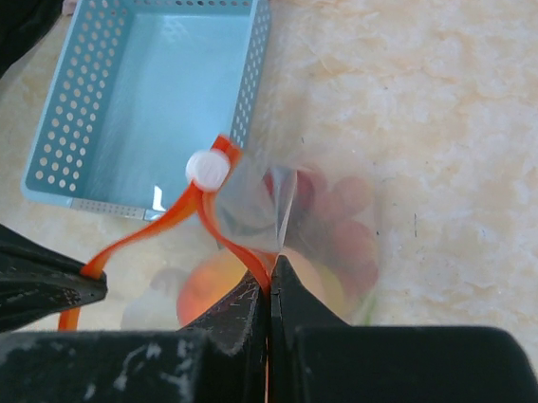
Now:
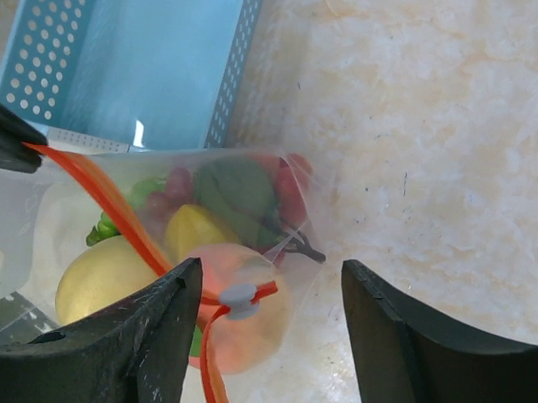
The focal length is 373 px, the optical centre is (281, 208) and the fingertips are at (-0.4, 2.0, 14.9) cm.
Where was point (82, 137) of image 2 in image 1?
[102, 205]
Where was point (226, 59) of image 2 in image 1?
[231, 122]
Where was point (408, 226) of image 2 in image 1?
[423, 266]
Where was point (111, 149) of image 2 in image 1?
[129, 214]
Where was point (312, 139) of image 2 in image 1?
[319, 189]
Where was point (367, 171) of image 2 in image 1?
[376, 215]
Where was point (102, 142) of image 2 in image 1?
[121, 208]
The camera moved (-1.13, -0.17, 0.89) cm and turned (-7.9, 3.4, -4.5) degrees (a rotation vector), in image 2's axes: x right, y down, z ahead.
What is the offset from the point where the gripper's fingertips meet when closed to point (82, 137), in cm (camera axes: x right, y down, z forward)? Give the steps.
Same point in image 1: (102, 205)
Lens distortion: small
With the camera's turn undone = (102, 205) rotated by (7.9, -3.4, 4.5) degrees = (74, 137)
Shift in x = 74 - 82 = -8 px, too small to triangulate
Depth ≈ 32.8 cm
Right of the camera ≈ -17.7 cm
Down from the camera ≈ -6.3 cm
From the fingertips = (right, down, depth) - fingertips = (-17.7, -6.3, 32.8) - (-0.4, 2.0, 14.9) = (-17.3, -8.3, 17.9) cm
Between the fingers? no
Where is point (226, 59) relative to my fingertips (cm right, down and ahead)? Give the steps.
Same point in image 1: (231, 122)
Lens distortion: small
With the camera's turn undone = (231, 122) rotated by (7.9, -3.4, 4.5) degrees = (215, 60)
Shift in x = 215 - 226 = -11 px
Pixels from centre = 215 - 281 = -66 px
Depth = (focal length * move right - pixels from centre * move ahead) / shift = (373 * (-1.13) - (-66) * 0.89) / (-11) = (-421.49 - (-58.74)) / (-11) = -362.75 / (-11) = 33.0 cm
Right of the camera ≈ -4.9 cm
Down from the camera ≈ -13.3 cm
From the fingertips = (right, down, depth) - fingertips = (-4.9, -13.3, 33.0) - (-0.4, 2.0, 14.9) = (-4.5, -15.3, 18.1) cm
Between the fingers? no
